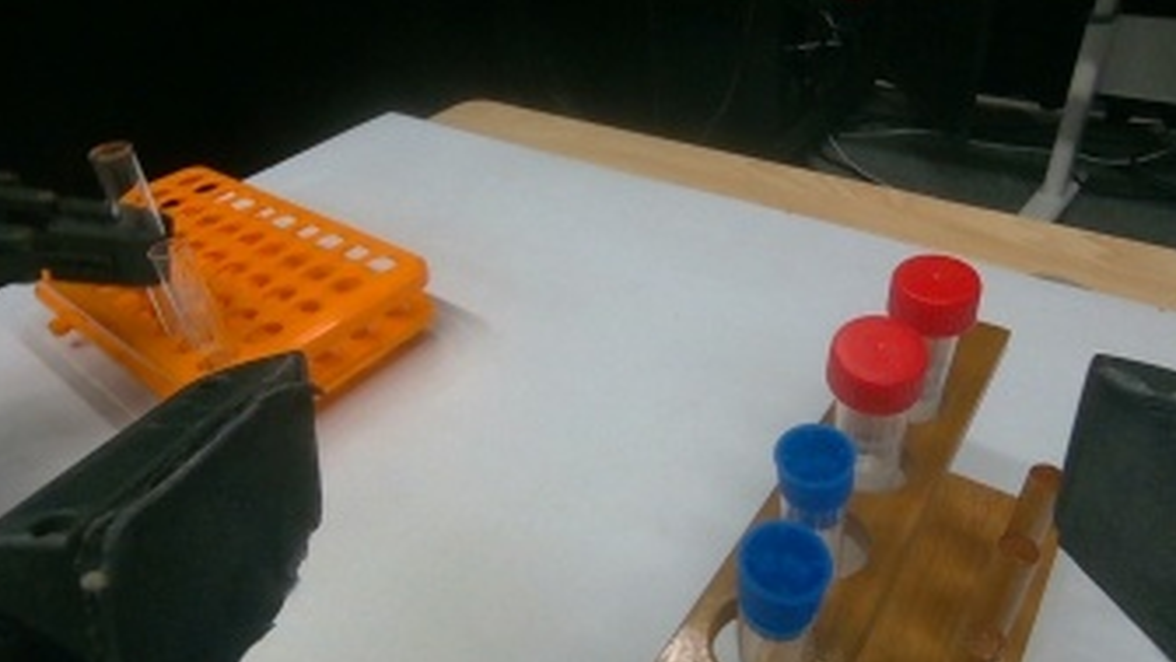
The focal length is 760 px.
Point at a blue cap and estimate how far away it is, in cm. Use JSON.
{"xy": [785, 565], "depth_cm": 13.4}
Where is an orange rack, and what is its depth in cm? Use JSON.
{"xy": [313, 281], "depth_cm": 37.8}
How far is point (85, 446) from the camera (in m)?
0.36
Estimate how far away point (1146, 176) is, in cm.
168.1
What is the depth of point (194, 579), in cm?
6.5
